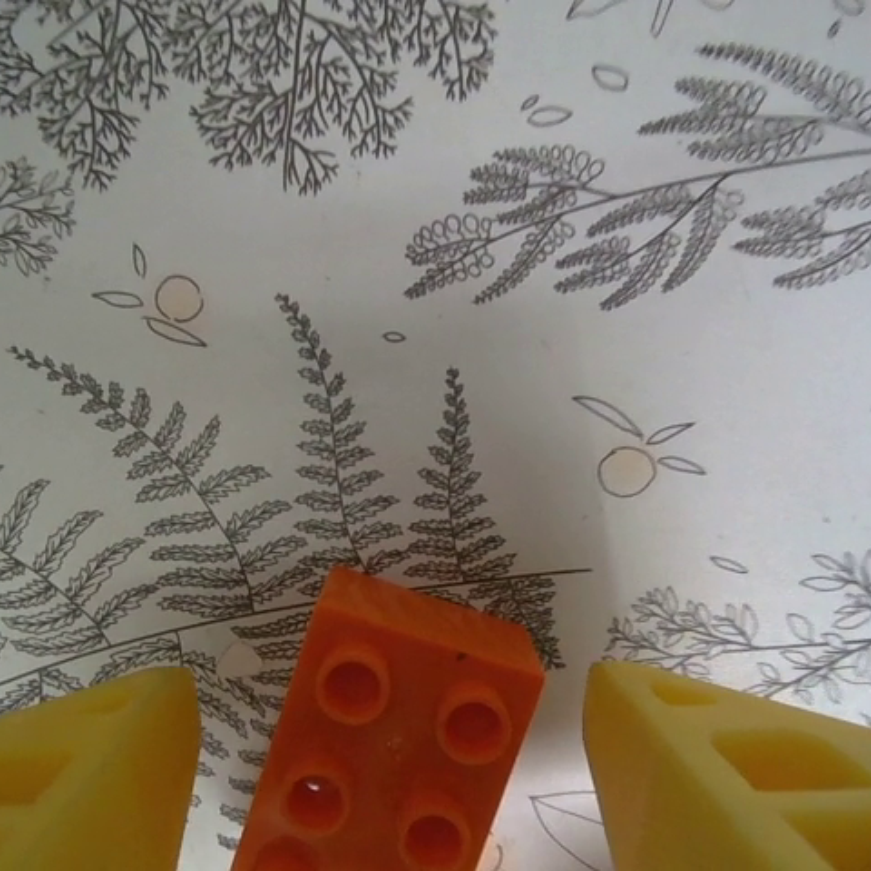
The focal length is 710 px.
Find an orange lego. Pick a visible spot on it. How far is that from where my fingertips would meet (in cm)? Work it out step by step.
Where the fingertips would meet: pixel (391, 695), depth: about 9.4 cm
Orange lego: pixel (391, 728), depth: about 9.2 cm
Ahead = object depth - fingertip depth = 9.2 - 9.4 = -0.2 cm
Right of the fingertips: about 0.0 cm
Down from the fingertips: about 0.4 cm
Total distance = sqrt(ahead^2 + right^2 + down^2) = sqrt((-0.2)^2 + 0.0^2 + 0.4^2) = 0.4 cm
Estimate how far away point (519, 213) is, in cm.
10.5
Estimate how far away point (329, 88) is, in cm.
10.5
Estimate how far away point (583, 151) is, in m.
0.104
